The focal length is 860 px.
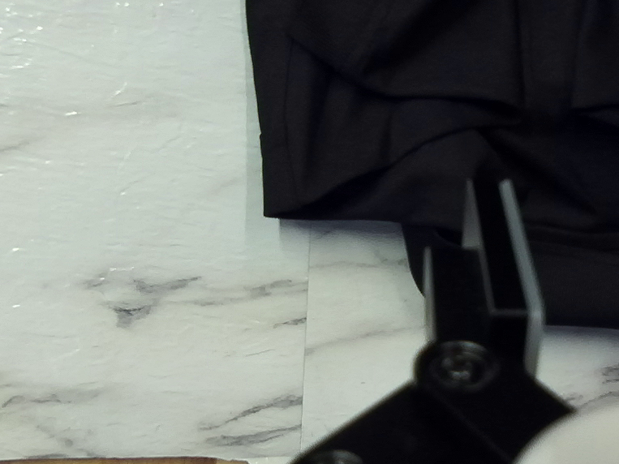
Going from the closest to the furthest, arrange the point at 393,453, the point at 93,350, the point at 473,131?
the point at 393,453 → the point at 473,131 → the point at 93,350

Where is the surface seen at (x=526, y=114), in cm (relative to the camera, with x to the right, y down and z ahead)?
(9.4, -5.1, 36.3)

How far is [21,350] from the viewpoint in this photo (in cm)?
38.7

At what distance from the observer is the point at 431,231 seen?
1.186 feet

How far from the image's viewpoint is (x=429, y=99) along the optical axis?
14.23 inches

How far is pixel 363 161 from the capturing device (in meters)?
0.359

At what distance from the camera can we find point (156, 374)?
0.393m

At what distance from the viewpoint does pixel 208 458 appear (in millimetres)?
402

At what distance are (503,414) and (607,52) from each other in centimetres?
29.8

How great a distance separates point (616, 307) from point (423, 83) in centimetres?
12.9

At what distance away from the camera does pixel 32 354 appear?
1.273ft

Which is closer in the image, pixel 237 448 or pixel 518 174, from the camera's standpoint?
pixel 518 174

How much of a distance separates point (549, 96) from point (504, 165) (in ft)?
0.118

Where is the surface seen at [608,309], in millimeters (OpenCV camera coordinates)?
(131, 34, 364)

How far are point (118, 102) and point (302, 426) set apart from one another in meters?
0.167

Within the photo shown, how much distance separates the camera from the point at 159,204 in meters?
0.379

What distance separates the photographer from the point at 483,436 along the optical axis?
9.5cm

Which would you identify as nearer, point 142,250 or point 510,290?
point 510,290

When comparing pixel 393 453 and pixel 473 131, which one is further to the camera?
pixel 473 131

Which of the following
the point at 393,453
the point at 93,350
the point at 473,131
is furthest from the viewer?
the point at 93,350

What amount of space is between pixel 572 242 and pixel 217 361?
0.168m

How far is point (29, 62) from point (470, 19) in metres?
0.188

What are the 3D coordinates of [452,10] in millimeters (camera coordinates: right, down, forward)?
(62, -95, 360)
